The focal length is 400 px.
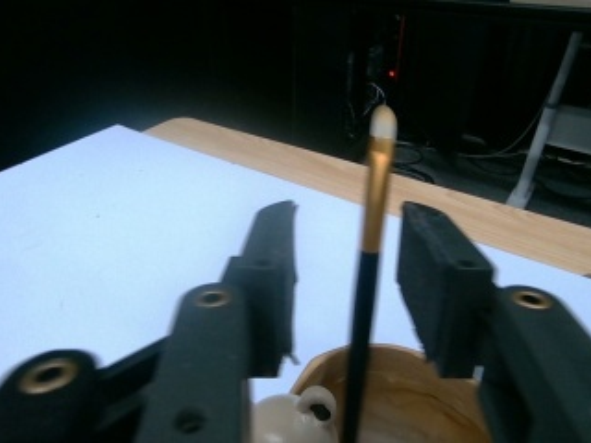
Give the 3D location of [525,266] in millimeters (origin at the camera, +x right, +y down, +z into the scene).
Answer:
(165, 33, 280)

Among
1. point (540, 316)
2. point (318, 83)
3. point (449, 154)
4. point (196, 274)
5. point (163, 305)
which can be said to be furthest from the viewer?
point (449, 154)

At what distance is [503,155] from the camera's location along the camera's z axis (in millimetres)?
1742

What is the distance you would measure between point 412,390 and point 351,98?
5.451 feet

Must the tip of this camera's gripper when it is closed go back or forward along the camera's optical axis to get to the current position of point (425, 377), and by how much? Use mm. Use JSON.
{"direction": "forward", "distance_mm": 28}

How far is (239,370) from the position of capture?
55mm

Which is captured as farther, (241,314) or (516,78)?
(516,78)

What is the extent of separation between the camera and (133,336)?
0.823ft

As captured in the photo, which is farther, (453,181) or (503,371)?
(453,181)

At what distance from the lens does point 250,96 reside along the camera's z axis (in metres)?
1.521

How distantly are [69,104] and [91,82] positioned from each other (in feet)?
0.297

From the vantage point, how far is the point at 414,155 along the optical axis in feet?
6.017

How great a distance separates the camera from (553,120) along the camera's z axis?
1.322 meters

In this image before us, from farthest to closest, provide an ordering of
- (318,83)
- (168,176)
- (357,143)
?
(357,143)
(318,83)
(168,176)

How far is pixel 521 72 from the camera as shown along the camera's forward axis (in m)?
1.518

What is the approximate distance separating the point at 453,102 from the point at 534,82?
0.333 metres

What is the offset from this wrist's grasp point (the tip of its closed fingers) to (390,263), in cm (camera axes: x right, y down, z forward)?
(5.7, 2.4, 18.1)

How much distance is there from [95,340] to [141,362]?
0.698 feet

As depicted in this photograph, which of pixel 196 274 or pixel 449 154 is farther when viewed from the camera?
pixel 449 154

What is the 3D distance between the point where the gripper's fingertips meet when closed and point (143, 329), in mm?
190

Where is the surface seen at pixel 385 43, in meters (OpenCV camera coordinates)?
(0.411, -0.813, 1.807)

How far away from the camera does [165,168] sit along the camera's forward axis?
1.387 ft

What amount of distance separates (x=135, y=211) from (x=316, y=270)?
178mm

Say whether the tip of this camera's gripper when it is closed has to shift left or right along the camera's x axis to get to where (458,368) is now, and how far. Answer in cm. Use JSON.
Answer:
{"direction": "right", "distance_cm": 1.8}

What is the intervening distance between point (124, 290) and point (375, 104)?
1737 millimetres

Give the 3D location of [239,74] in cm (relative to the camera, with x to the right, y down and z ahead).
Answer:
(-20.5, -54.1, 148.7)

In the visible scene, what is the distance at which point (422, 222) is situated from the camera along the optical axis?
9.0 cm
